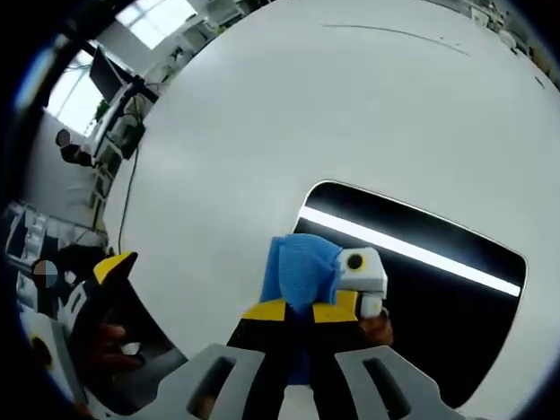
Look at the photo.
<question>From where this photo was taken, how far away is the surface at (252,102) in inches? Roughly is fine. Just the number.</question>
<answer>8</answer>
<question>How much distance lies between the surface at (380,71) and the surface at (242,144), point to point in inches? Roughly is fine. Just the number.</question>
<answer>8</answer>
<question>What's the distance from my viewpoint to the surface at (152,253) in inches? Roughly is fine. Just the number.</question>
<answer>9</answer>
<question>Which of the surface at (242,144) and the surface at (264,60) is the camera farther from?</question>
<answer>surface at (264,60)</answer>
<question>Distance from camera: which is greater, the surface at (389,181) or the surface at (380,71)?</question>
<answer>surface at (380,71)</answer>
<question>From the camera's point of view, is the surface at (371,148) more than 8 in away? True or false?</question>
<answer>false</answer>
